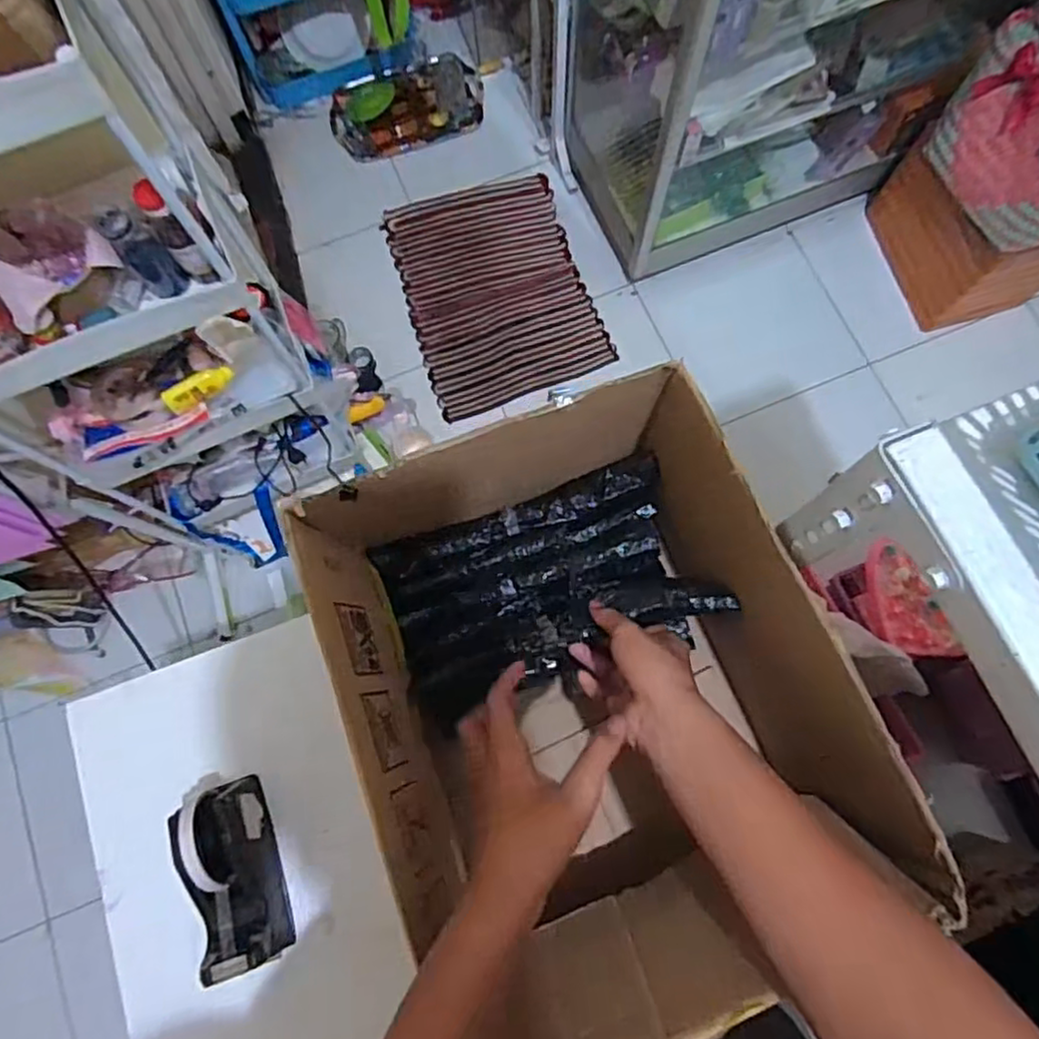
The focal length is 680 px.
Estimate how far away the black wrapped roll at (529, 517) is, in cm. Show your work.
Endpoints: (377, 570), (656, 469)
Actual size ≈ 28.5 cm
Size in the image = √((656 - 377)² + (570 - 469)²) = 297 px
Depth = focal length · actual size / size in the image = 680 · 28.5 / 297 = 65.3 cm
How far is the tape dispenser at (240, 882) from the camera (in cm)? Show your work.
Endpoints: (206, 776), (250, 971)
Actual size ≈ 18.3 cm
Size in the image = √((250 - 206)² + (971 - 776)²) = 200 px
Depth = focal length · actual size / size in the image = 680 · 18.3 / 200 = 62.2 cm
